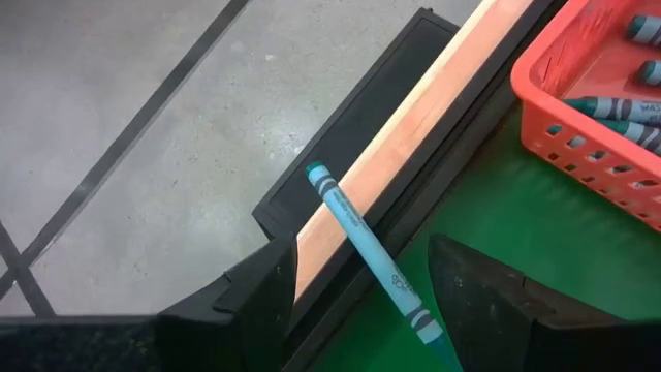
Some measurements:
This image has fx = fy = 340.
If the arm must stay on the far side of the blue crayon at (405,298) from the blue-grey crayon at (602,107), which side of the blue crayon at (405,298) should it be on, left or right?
left

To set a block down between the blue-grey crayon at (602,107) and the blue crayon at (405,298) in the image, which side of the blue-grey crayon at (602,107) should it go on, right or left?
left

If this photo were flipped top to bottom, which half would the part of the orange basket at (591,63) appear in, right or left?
right

